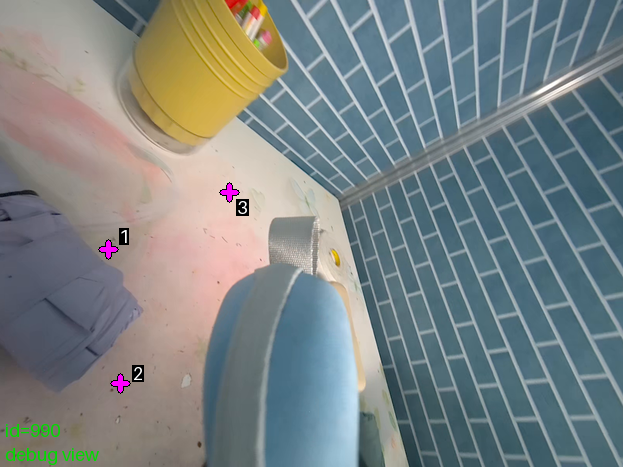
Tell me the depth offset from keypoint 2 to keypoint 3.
19.8 centimeters.
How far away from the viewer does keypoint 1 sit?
20.8 centimeters.
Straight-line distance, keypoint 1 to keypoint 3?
19.1 centimeters.
